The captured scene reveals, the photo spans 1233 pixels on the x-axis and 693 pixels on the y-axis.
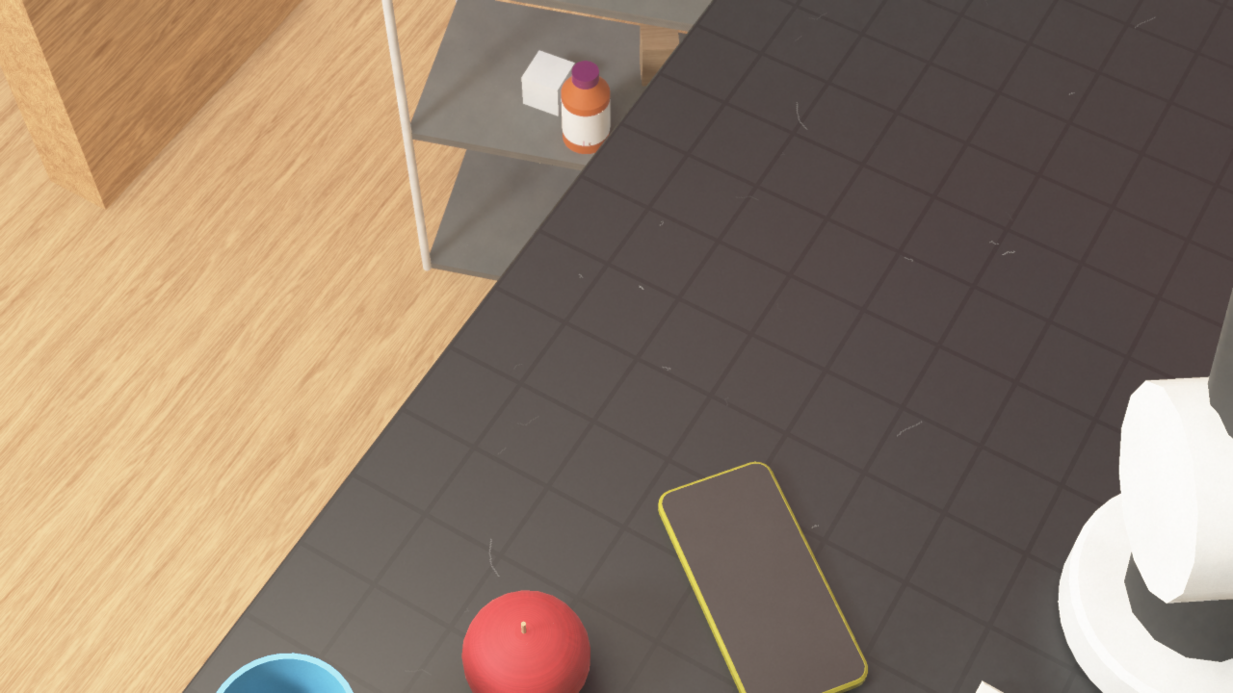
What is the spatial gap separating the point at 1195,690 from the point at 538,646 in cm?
34.9

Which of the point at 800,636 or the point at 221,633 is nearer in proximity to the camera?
the point at 800,636

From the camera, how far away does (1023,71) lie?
1207mm

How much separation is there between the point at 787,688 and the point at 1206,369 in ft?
1.123

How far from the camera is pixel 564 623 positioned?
36.38 inches

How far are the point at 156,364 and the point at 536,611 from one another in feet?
4.382

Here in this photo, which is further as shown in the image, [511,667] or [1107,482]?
[1107,482]

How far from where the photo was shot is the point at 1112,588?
96.1cm

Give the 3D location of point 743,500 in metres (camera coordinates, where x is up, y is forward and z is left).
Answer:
(-0.089, 1.019, -0.074)

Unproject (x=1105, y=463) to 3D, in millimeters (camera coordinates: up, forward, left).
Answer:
(-70, 1042, -291)

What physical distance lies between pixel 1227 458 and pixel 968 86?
0.461 m

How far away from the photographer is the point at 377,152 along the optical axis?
2.326 meters

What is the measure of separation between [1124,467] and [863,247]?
11.03 inches

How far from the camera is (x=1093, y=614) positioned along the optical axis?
95.2 cm

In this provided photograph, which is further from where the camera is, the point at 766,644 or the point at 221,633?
the point at 221,633

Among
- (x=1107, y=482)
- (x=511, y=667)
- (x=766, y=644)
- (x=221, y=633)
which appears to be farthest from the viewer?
(x=221, y=633)

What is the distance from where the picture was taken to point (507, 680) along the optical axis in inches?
35.81

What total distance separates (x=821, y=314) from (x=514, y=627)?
30.7 cm

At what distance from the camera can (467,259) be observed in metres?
2.219

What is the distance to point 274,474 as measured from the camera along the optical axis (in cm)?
206.5

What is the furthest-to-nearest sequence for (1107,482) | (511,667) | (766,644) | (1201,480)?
(1107,482), (766,644), (511,667), (1201,480)

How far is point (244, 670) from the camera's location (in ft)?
2.843

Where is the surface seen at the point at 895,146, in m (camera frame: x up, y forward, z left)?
(0.133, 1.171, -0.186)
